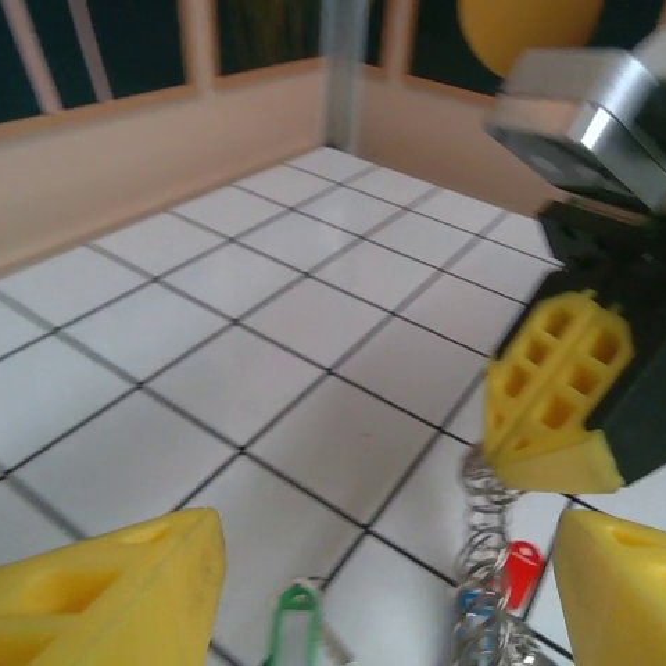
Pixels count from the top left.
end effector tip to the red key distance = 10.2 in.
